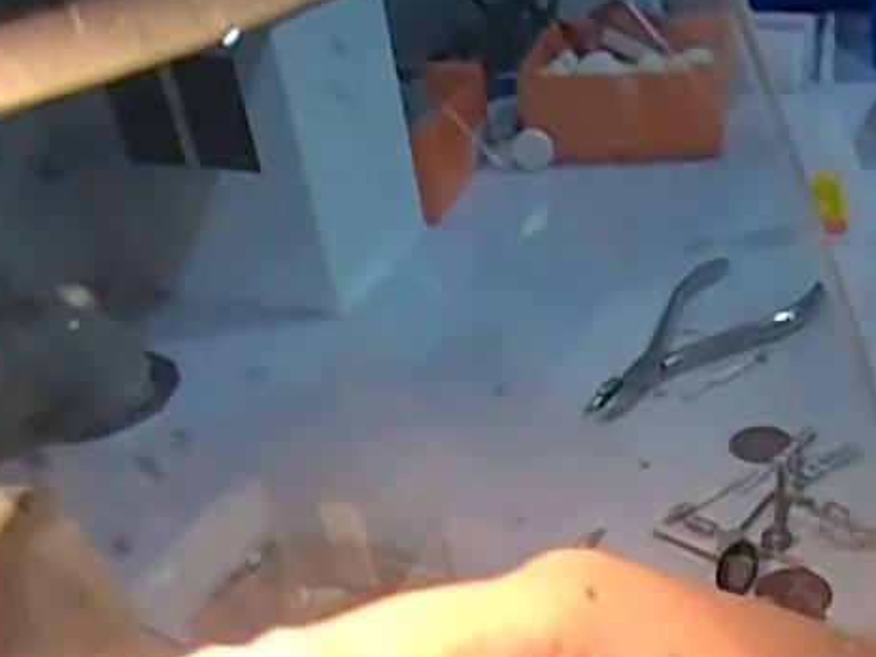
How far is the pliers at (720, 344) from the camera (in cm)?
47.8
